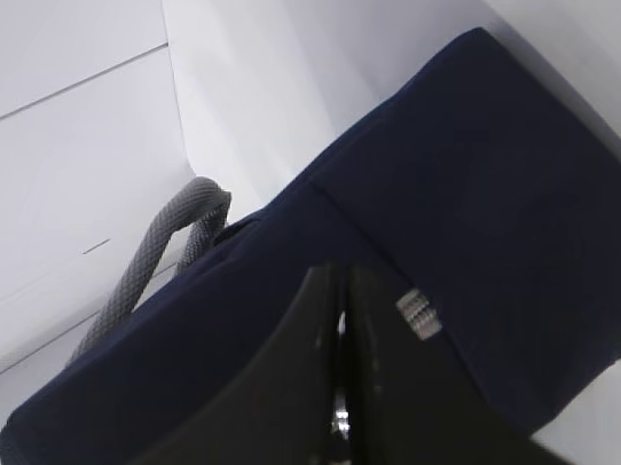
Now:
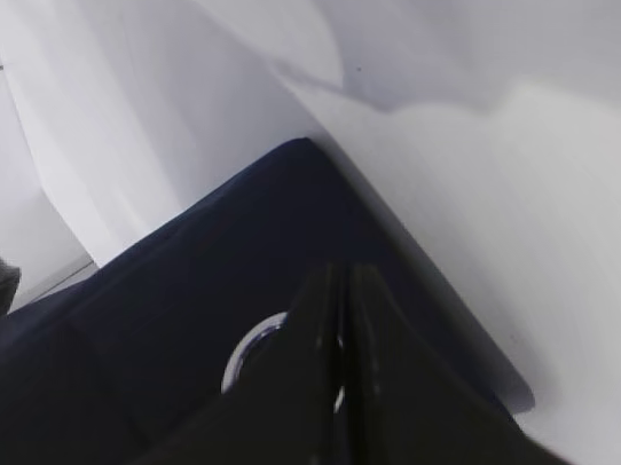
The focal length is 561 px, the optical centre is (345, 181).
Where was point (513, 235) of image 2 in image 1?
out of view
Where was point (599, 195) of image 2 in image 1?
out of view
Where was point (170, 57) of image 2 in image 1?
[358, 2]
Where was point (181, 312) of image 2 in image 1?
[414, 194]
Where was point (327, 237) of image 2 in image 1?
[532, 144]
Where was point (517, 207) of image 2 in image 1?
out of view
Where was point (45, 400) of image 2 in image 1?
[315, 251]
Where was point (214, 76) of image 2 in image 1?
[405, 14]
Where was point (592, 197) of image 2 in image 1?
out of view
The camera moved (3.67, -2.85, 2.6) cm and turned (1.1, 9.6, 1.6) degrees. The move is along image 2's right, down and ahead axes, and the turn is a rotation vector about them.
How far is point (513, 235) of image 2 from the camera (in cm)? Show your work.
In image 1: out of view, so can't triangulate
Depth ≈ 16.1 cm
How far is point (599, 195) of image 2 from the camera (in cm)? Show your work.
In image 1: out of view, so can't triangulate
Depth ≈ 13.3 cm
